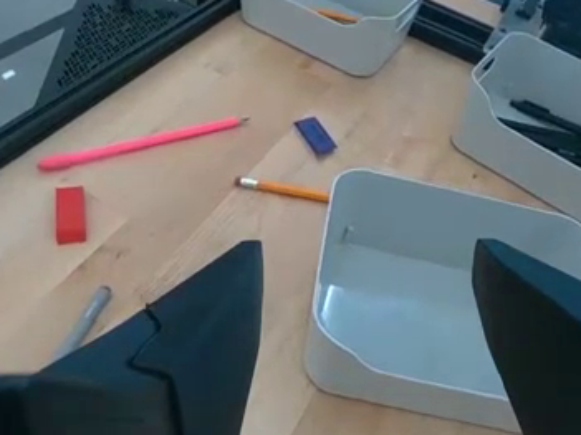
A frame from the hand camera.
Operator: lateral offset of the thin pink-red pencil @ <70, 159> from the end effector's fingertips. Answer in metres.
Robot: 0.218 m left, roughly.
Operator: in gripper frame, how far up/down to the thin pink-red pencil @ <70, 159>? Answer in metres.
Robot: The gripper should go 0.084 m down.
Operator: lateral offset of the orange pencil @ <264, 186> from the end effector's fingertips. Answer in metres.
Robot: 0.061 m left, roughly.
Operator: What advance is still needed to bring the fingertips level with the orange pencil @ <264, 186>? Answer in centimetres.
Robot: Estimated 33.4 cm.
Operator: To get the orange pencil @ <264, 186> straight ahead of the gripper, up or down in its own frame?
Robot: Move down.
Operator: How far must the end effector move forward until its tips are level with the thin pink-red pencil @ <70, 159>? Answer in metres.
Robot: 0.320 m along the approach axis.
